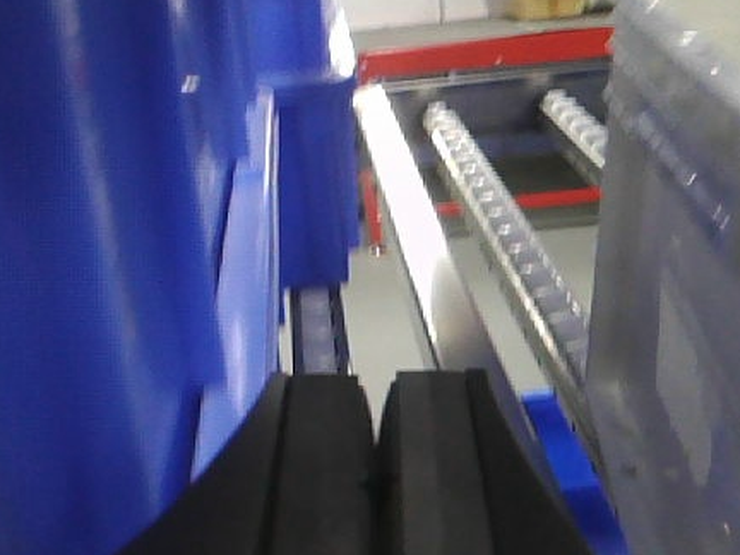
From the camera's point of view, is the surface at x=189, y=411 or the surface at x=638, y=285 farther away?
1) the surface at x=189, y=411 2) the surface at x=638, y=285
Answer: 2
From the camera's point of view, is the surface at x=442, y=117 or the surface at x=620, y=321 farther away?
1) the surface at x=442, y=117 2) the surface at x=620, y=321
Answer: 1
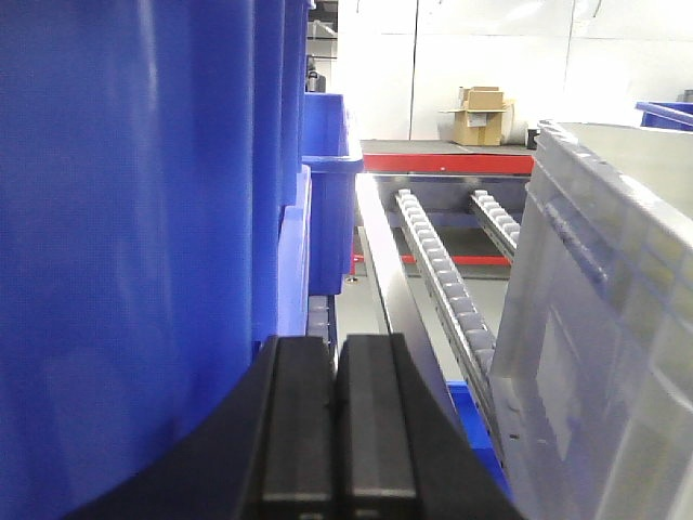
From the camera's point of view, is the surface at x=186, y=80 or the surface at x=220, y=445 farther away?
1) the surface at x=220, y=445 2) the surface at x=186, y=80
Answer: 2
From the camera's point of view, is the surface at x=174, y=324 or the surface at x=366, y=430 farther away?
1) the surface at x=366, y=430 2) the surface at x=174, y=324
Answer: 2
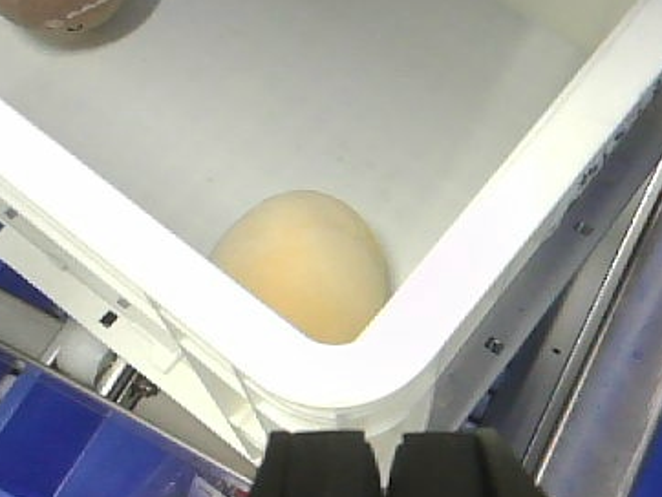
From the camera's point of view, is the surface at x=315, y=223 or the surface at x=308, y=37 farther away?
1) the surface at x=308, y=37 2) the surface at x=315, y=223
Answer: 1
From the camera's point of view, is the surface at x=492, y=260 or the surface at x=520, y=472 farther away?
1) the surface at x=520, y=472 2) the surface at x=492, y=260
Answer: 2
